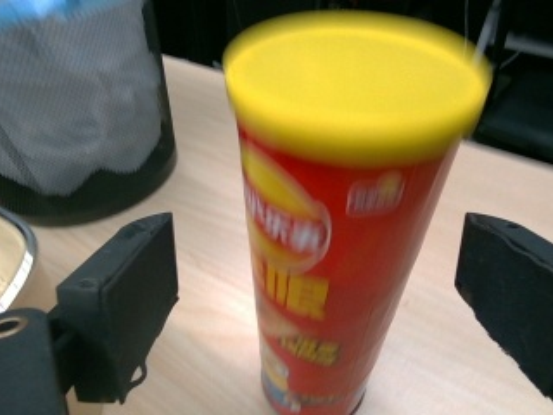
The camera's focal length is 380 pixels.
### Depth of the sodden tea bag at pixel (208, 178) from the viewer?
I can't tell, because I don't see any sodden tea bag.

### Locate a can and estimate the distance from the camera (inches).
(336, 251), 4.3 inches

